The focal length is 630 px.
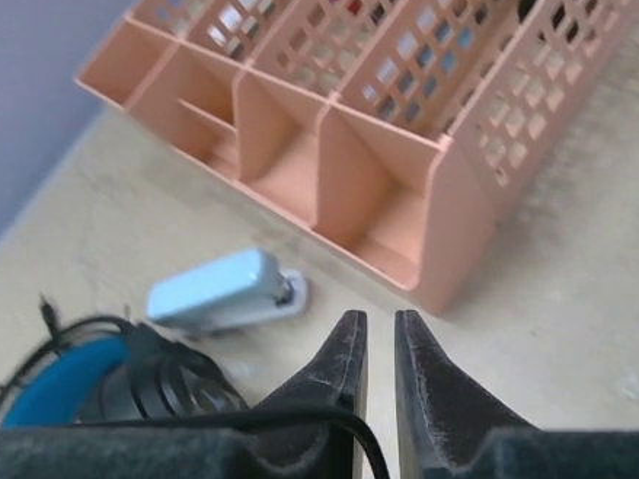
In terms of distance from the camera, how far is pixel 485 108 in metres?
0.311

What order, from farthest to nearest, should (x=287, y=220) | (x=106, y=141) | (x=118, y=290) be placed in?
(x=106, y=141)
(x=118, y=290)
(x=287, y=220)

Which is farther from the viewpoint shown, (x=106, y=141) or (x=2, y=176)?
(x=2, y=176)

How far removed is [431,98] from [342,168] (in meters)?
0.083

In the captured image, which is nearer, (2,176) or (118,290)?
(118,290)

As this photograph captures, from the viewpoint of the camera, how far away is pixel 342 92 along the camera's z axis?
0.353m

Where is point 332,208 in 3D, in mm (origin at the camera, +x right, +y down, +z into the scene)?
(9, -18, 385)

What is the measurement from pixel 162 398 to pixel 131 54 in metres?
0.312

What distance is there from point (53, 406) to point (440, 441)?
429 millimetres

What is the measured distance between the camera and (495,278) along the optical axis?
0.352 m

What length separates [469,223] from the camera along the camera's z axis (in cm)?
33.8

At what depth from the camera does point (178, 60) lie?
460mm

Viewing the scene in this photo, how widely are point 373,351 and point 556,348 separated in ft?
0.351

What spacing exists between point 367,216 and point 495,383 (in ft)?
0.453

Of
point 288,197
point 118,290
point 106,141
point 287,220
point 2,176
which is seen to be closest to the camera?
point 287,220

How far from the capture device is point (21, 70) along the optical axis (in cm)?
63.8

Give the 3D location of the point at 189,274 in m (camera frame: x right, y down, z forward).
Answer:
(-0.081, 0.023, 0.414)

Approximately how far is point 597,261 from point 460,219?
78mm

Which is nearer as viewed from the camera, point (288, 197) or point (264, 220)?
point (288, 197)

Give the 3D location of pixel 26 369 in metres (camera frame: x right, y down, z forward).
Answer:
(-0.226, 0.101, 0.513)

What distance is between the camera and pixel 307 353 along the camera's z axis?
1.298 feet

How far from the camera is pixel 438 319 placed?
0.360m

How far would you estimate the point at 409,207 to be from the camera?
40.0 centimetres
